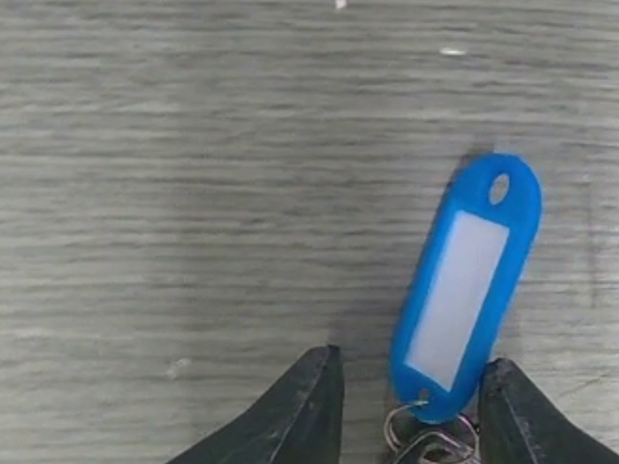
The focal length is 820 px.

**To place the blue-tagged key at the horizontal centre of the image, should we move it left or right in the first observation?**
Left

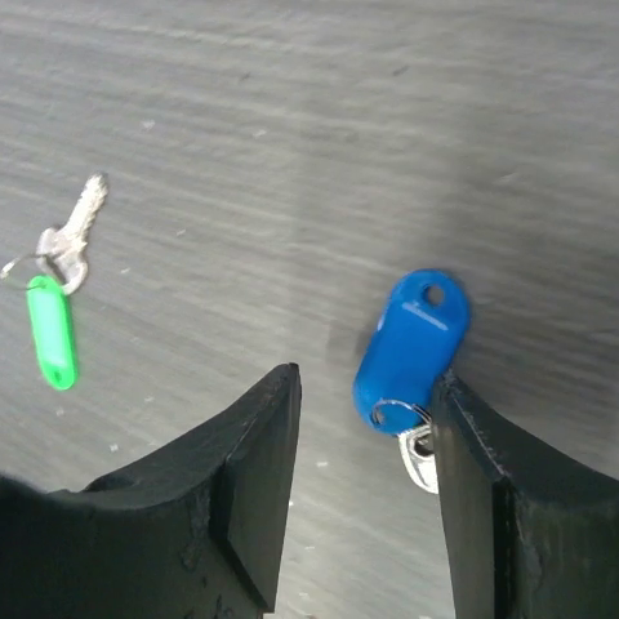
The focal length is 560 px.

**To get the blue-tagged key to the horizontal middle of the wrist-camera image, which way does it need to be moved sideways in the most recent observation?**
Left

